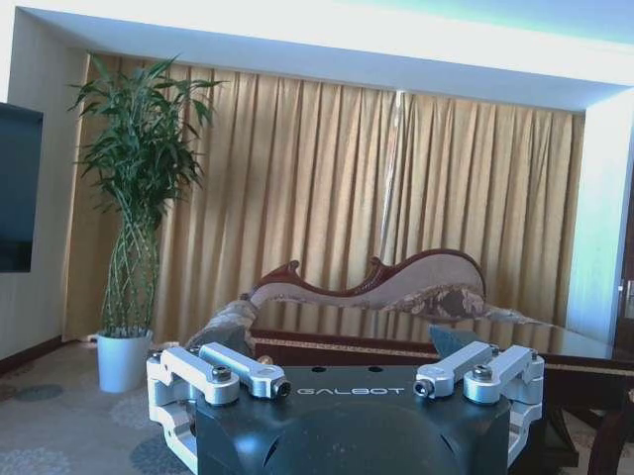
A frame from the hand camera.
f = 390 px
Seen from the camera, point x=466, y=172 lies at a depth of 3328 mm.
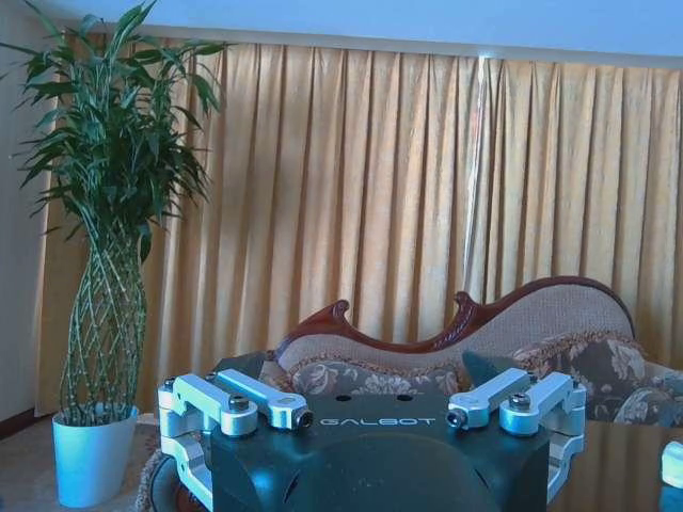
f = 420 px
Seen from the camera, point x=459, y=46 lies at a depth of 2391 mm.
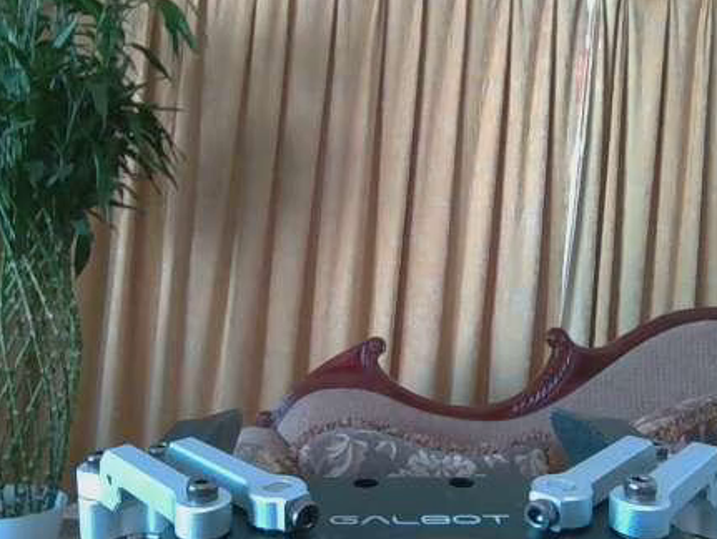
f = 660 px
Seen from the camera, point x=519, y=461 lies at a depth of 1760 mm.
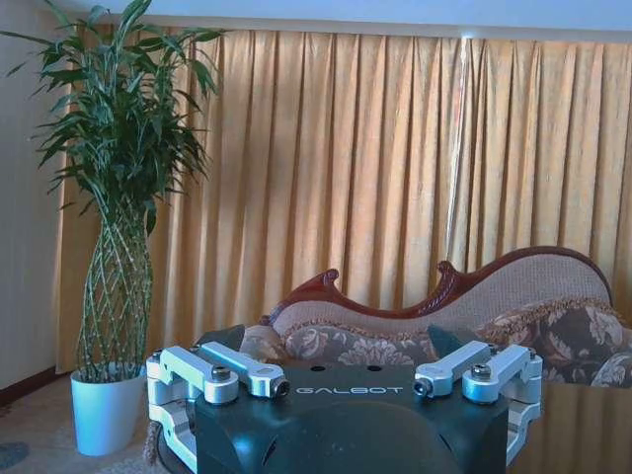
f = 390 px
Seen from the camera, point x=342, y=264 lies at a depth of 2480 mm.
